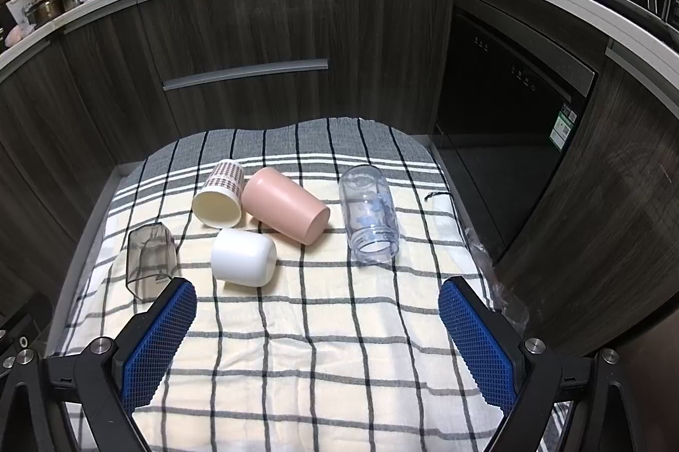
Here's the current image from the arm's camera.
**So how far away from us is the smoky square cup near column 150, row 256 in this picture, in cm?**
38 centimetres

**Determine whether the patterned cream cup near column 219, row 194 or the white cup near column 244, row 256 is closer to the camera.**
the white cup

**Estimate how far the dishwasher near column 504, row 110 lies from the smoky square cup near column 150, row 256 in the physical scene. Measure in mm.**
795 millimetres

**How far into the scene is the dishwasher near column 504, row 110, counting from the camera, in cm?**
64 centimetres

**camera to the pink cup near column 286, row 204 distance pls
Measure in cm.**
40 centimetres

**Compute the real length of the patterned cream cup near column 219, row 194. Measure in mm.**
102 millimetres

